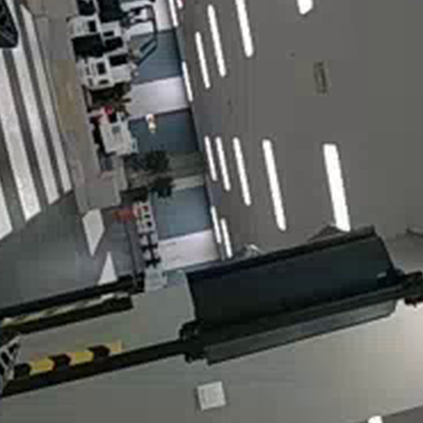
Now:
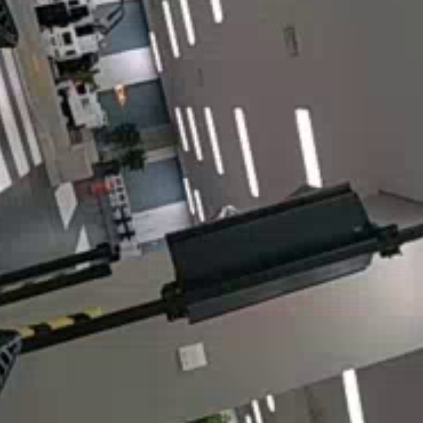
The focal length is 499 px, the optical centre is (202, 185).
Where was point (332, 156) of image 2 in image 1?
[359, 193]
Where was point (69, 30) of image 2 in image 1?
[103, 60]
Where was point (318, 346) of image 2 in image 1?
[341, 391]
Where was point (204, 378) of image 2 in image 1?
[222, 420]
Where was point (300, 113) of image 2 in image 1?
[328, 148]
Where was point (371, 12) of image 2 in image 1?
[400, 52]
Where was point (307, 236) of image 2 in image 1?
[329, 280]
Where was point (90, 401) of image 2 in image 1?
out of view
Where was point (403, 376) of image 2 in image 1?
out of view
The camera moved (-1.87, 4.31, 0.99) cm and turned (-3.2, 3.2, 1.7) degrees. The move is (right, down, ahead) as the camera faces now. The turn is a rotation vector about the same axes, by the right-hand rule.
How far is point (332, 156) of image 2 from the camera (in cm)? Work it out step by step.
Same point in image 1: (359, 193)
Lens distortion: small
Corrected for the turn = (359, 193) rotated by (3.2, -3.2, -1.7) degrees = (329, 161)
Parallax in y = 161 − 156 = 5 px, too small to triangulate
Estimated depth ≈ 404.9 cm
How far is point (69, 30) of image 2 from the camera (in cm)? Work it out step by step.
Same point in image 1: (103, 60)
Lens distortion: small
Corrected for the turn = (103, 60) rotated by (3.2, -3.2, -1.7) degrees = (68, 32)
Parallax in y = 32 − 30 = 2 px, too small to triangulate
Estimated depth ≈ 888.1 cm
